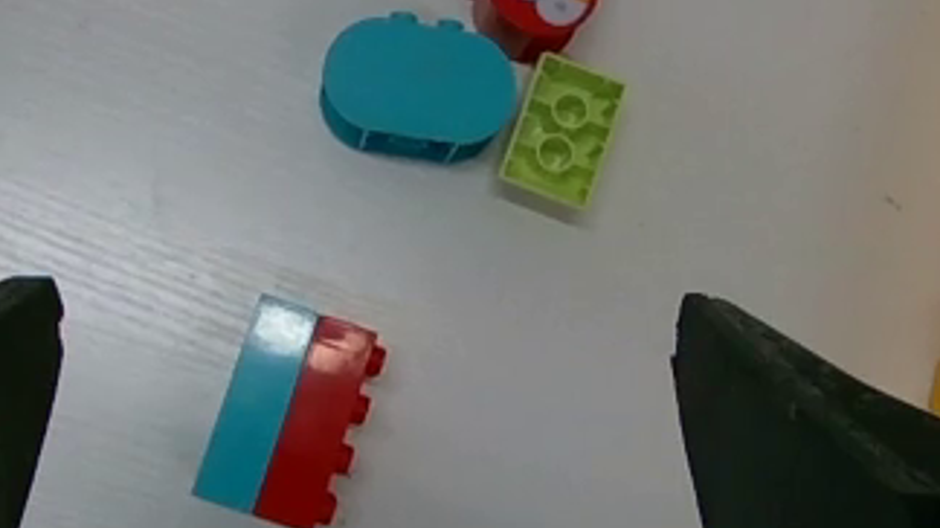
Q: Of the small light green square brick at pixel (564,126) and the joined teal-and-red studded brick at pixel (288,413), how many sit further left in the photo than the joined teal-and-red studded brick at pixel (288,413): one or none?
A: none
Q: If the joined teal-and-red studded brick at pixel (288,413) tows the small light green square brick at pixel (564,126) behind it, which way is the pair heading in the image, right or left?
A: left
